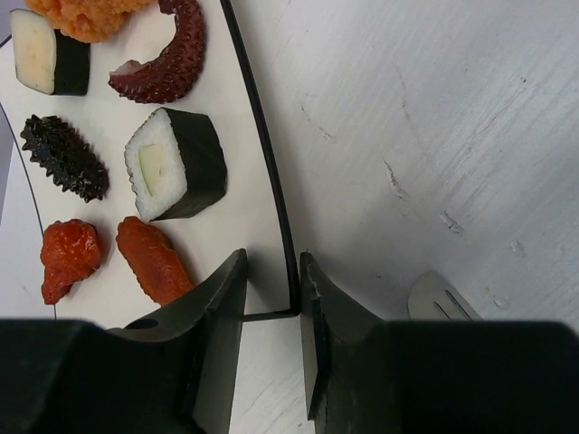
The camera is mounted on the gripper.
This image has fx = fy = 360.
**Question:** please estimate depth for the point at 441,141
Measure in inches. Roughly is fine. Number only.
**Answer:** 5

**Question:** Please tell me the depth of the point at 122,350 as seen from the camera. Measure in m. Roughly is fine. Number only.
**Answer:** 0.04

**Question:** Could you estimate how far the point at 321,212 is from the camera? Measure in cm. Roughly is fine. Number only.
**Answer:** 15

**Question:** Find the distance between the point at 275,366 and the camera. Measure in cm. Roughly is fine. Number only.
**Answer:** 17

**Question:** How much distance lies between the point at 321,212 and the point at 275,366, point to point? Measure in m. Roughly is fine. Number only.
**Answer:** 0.08

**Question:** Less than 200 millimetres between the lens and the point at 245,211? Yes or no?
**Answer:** Yes.

